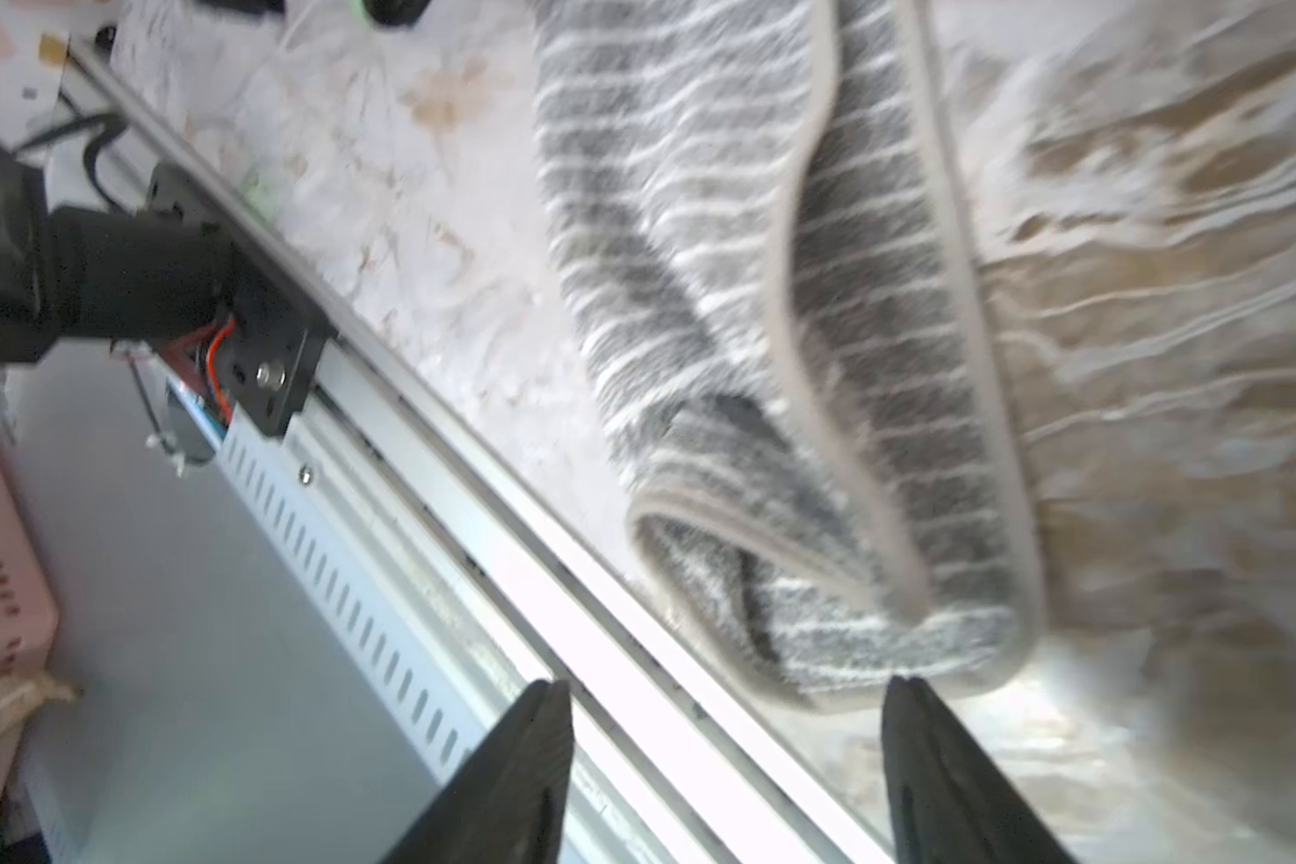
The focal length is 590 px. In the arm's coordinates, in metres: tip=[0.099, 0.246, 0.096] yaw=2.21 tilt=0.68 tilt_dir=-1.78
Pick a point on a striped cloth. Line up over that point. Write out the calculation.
Striped cloth: at (756, 230)
Spot straight below the gripper: (859, 581)
Offset right in the image ≈ -0.032 m
Offset up in the image ≈ 0.093 m
Image right, in the arm's axes = (cos(yaw), sin(yaw)) = (cos(2.21), sin(2.21)) = (-0.597, 0.803)
Image up, in the arm's axes = (-sin(yaw), cos(yaw)) = (-0.803, -0.597)
Move = offset right · image right + offset up · image up = -0.032 · (-0.597, 0.803) + 0.093 · (-0.803, -0.597) = (-0.056, -0.081) m
New position = tip + move = (0.099, 0.246) + (-0.056, -0.081) = (0.043, 0.165) m
Distance to move = √((-0.056)² + (-0.081)²) = 0.098 m
Already lined up (within 0.02 m)? 0.098 ≥ 0.02, so no
